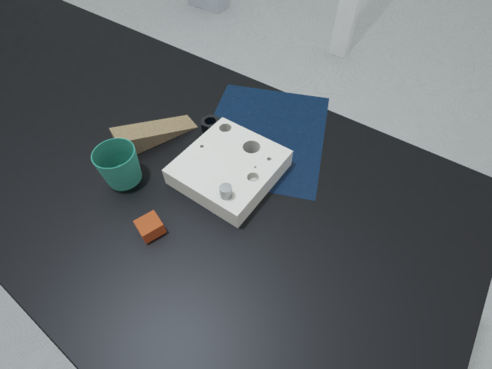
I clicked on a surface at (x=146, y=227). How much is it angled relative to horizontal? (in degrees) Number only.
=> 0
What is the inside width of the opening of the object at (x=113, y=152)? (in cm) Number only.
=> 7.1
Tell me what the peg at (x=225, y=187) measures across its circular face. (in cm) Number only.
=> 2.1
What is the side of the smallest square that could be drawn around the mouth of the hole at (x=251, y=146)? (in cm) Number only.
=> 3.4
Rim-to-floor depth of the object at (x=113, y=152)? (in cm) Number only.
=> 6.3
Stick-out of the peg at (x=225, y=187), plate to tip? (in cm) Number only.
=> 2.2
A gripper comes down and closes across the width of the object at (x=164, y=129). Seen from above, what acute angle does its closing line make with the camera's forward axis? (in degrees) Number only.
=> 35
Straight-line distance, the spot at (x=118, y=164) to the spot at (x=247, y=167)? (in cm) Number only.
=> 25.6
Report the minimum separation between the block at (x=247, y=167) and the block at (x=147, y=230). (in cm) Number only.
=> 6.4
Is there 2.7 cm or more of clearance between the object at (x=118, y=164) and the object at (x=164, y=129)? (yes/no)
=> no
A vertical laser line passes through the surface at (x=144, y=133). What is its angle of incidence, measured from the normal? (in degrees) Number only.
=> 17
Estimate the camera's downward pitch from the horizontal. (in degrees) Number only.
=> 52
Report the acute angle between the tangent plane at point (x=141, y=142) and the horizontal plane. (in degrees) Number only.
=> 89
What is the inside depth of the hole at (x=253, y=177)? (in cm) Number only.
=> 1.4
